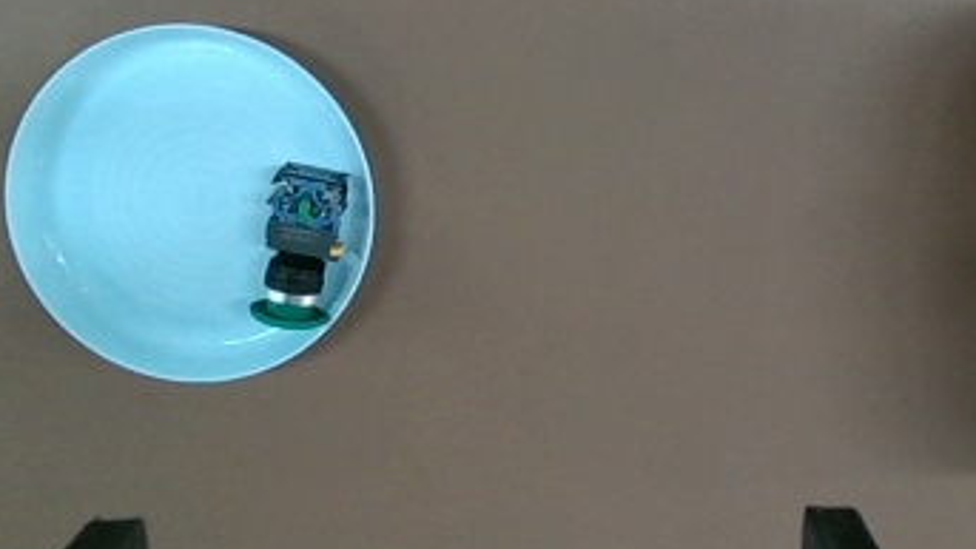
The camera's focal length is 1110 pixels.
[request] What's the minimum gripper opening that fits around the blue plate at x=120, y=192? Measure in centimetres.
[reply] 18.6cm
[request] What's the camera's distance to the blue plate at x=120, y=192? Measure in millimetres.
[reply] 567mm
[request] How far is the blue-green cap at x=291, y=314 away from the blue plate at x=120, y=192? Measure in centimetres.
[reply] 11.2cm
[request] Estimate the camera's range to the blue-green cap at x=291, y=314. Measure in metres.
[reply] 0.550m
